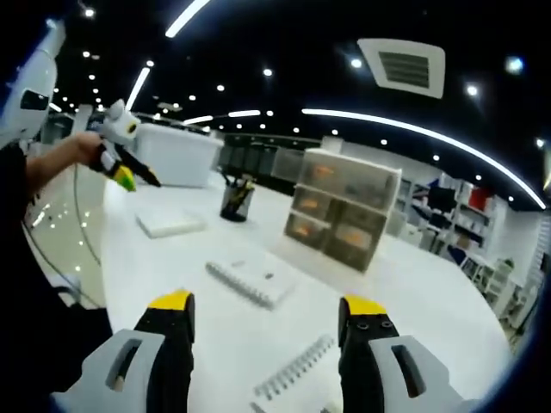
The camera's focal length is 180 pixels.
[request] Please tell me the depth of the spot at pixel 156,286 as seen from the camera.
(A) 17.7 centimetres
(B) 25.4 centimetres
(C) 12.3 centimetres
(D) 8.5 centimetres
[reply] A
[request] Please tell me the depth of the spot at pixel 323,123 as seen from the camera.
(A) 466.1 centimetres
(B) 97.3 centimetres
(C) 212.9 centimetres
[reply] A
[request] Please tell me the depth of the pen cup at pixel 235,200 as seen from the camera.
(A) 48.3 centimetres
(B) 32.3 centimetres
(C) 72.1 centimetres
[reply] A
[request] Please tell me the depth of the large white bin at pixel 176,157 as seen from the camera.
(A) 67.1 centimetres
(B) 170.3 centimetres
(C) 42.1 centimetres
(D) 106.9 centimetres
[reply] A
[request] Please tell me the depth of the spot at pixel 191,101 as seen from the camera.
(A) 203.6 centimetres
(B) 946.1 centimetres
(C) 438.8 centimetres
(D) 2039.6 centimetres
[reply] C
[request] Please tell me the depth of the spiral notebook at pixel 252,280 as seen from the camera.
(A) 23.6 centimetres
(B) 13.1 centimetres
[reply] A
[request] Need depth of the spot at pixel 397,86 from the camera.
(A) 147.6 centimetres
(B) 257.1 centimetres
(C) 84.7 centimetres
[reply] A
